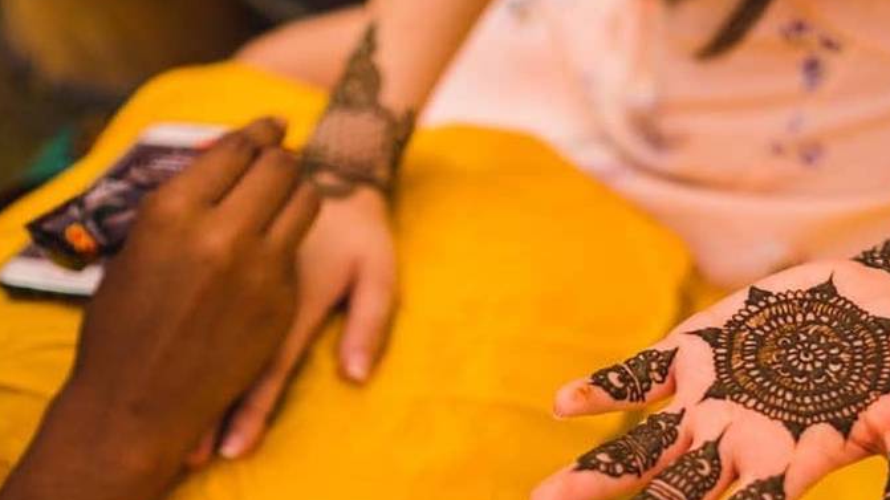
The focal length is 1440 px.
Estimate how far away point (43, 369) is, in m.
0.68
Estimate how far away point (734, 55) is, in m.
0.80
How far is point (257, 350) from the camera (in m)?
0.68
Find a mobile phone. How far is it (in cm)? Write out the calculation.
Pixel: (100, 214)
Edge pixels: (9, 291), (200, 124)
Size in pixels = √((200 - 9)² + (291 - 124)²) = 254 px
Actual size ≈ 12.5 cm
Depth = focal length · actual size / size in pixels = 1440 · 12.5 / 254 = 70.9 cm
